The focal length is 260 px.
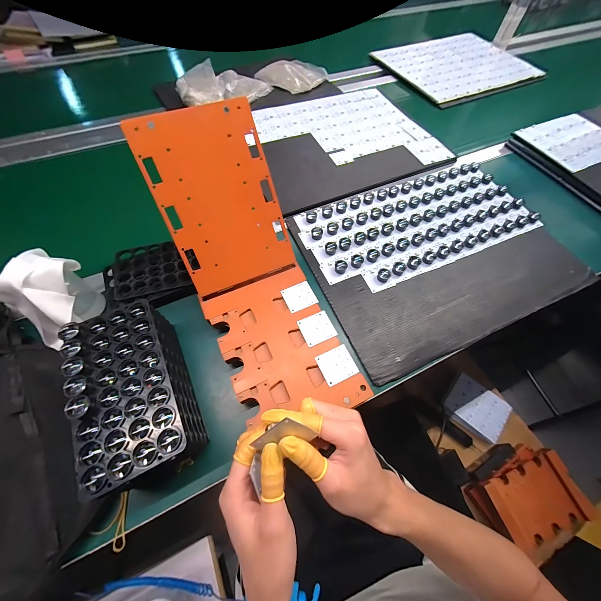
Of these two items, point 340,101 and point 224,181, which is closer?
point 224,181

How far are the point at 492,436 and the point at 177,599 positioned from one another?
882 millimetres

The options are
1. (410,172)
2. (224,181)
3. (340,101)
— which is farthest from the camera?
(340,101)

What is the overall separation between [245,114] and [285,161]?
25.2 centimetres

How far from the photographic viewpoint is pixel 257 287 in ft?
1.349

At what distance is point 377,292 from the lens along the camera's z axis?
444 mm

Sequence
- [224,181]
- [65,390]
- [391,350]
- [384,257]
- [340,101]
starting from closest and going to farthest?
[65,390] < [224,181] < [391,350] < [384,257] < [340,101]

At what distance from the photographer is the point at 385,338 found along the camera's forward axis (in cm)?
40.7

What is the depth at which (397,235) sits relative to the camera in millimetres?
505

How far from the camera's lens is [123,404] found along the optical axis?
27.7cm

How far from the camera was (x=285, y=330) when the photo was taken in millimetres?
380

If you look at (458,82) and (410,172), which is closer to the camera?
(410,172)

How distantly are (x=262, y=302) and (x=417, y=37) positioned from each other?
2.076 metres

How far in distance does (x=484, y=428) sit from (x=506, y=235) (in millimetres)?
630

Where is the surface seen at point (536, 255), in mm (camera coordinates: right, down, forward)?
(454, -86, 491)

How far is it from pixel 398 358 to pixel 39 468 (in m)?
0.485

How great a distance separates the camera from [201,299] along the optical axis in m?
0.396

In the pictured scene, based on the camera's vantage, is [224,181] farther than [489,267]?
No

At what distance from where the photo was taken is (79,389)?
0.888 ft

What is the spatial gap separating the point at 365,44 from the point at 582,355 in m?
2.227

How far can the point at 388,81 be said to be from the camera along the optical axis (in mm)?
815

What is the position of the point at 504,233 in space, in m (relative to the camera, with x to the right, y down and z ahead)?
(0.406, -0.134, 0.509)

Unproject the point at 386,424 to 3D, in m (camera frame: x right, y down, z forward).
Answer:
(0.239, 0.342, 0.708)
